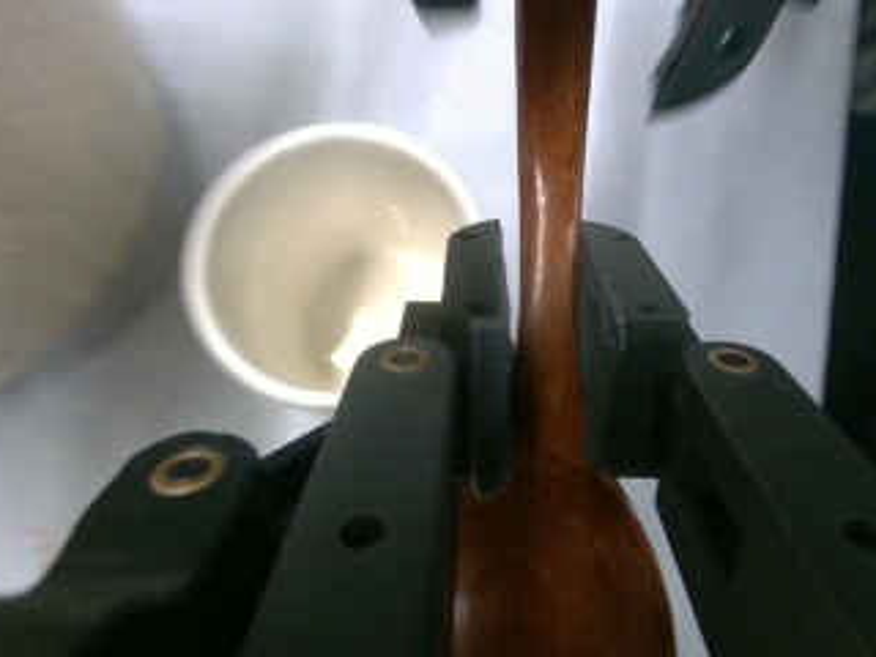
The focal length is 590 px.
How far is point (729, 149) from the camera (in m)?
0.207
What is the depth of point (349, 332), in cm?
18.5
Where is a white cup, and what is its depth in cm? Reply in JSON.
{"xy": [313, 261], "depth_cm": 16.6}
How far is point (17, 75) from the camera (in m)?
0.123
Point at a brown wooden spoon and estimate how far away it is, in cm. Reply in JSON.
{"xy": [551, 165], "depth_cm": 9.8}
